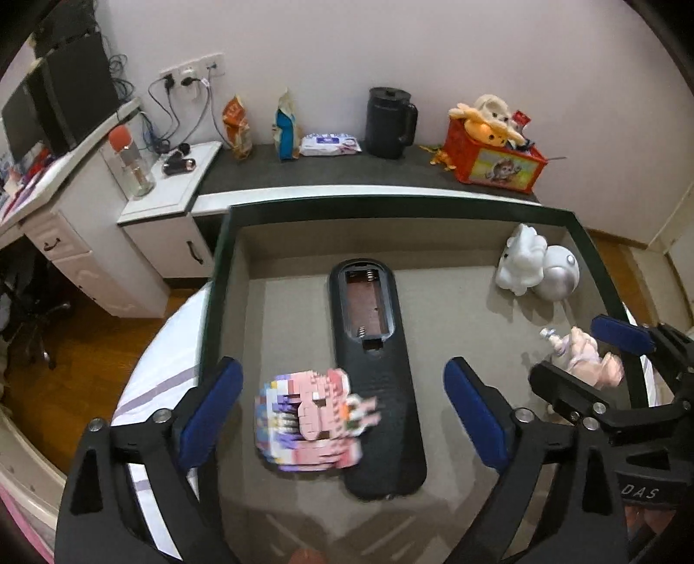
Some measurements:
Between the white cabinet @ (168, 217) and the surface at (422, 160), what's closest to the camera? -> The white cabinet @ (168, 217), I think.
Between the surface at (447, 372) and the wipes pack @ (329, 144), what's closest to the camera? -> The surface at (447, 372), I think.
Between the black remote @ (375, 382) and the black kettle @ (389, 124), what's closest to the camera? -> The black remote, I think.
Between the surface at (369, 110) and the surface at (436, 267), what's closest to the camera? -> The surface at (436, 267), I think.
